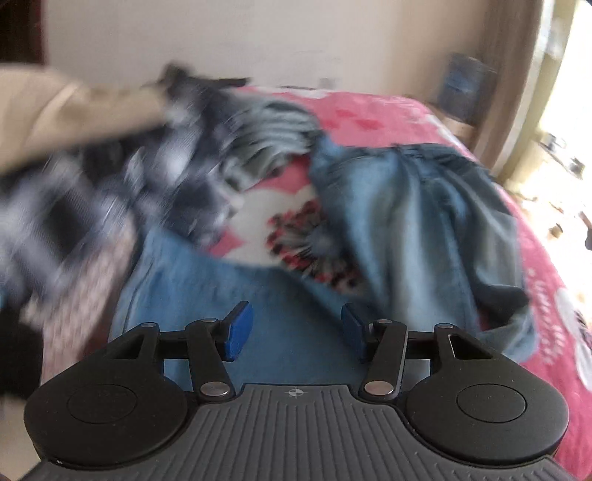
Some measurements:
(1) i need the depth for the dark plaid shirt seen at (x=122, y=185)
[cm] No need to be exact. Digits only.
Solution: 14
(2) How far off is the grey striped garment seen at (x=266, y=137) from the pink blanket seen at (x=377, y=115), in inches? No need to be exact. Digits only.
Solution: 15
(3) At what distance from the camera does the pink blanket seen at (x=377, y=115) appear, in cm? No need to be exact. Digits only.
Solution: 59
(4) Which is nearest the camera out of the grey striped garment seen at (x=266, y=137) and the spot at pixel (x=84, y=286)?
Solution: spot at pixel (x=84, y=286)
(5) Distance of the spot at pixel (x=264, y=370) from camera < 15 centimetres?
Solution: No
